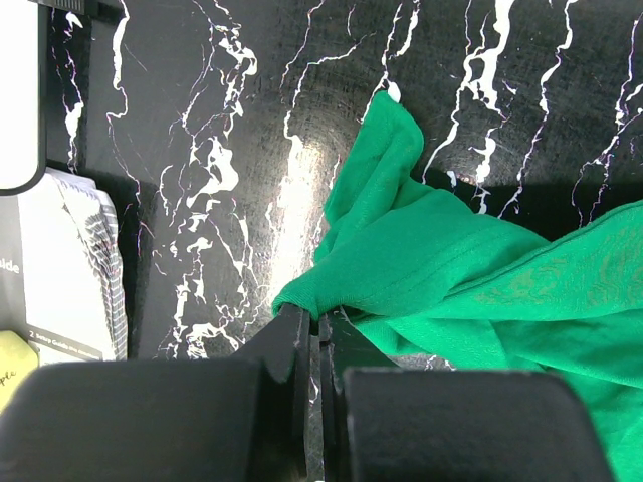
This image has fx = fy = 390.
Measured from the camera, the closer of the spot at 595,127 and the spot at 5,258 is the spot at 595,127.
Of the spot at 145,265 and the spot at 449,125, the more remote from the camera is the spot at 145,265.
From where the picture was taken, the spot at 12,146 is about 27.7 cm away.
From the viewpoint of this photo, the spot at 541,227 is 26.1 cm away.
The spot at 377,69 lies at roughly 25.1 cm from the camera.
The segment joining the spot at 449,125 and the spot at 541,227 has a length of 9.2 cm.
